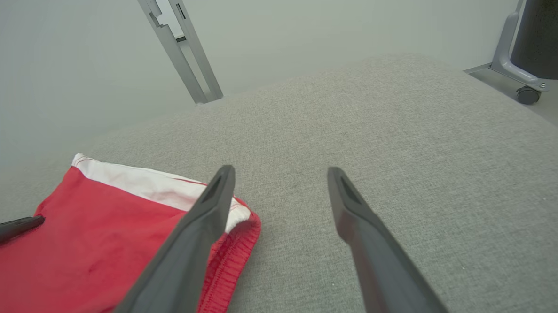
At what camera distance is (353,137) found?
0.26 m

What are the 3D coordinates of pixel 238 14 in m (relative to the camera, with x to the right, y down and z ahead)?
(-0.103, -0.366, 0.579)

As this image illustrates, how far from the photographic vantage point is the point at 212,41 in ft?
2.00

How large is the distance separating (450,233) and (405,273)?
0.14 m

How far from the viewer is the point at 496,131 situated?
22.8 centimetres

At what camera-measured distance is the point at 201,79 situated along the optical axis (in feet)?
2.25

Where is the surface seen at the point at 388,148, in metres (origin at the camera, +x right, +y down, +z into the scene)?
(0.111, -0.009, 0.237)

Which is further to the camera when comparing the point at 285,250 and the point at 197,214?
the point at 285,250

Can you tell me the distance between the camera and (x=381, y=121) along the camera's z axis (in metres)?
0.27

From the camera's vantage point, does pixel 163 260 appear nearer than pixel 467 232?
Yes

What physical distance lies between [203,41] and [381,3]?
0.49 m

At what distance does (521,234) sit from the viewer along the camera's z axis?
0.16 metres

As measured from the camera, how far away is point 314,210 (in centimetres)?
20.2

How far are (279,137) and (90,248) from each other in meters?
0.22

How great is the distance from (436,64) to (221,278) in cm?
41.4

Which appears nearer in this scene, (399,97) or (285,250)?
(285,250)

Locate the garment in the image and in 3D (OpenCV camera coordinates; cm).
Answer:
(88, 248), at (-18.2, 8.8, 21.0)

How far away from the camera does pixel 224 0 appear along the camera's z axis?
0.55 meters
